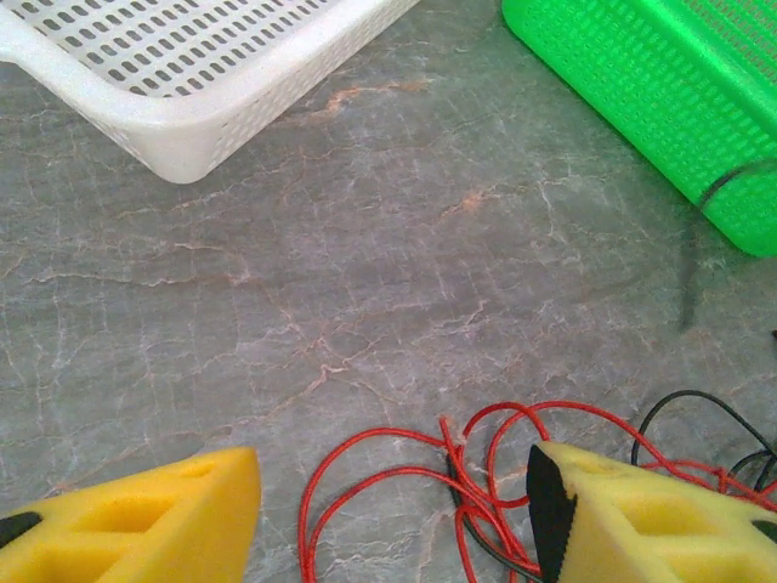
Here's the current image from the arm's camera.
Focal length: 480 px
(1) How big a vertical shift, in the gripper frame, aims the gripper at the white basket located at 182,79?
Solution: 6.3cm up
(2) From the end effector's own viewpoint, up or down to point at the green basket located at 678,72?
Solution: up
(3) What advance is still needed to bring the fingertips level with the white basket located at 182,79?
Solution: 24.1cm
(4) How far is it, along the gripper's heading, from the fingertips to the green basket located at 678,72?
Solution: 27.7cm
